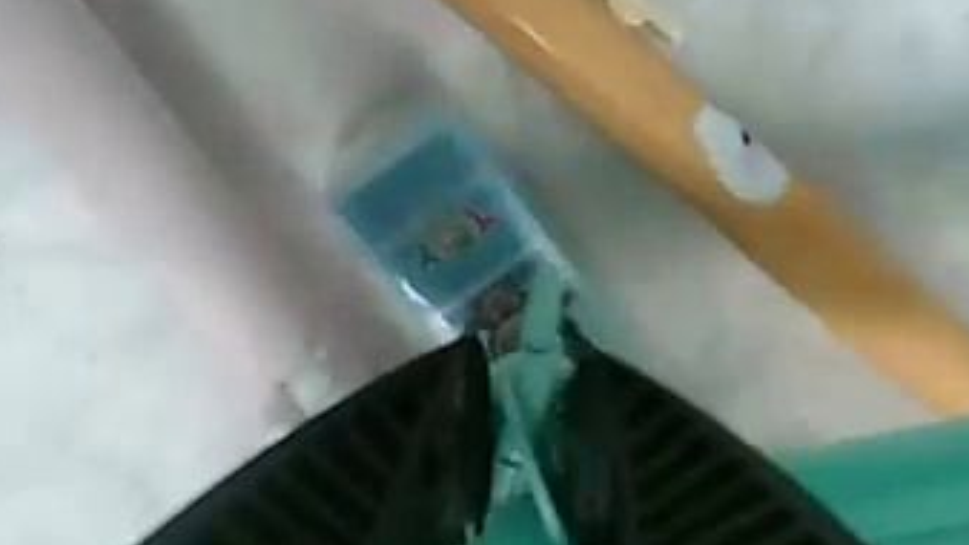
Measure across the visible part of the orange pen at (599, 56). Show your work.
Actual span: about 1.3 cm
Edge pixels: (565, 97), (638, 12)
Span in the image = sqrt((638 - 565)^2 + (97 - 12)^2) = 112 px
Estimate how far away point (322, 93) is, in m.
0.145
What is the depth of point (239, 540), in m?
0.103
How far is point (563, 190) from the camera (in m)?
0.155
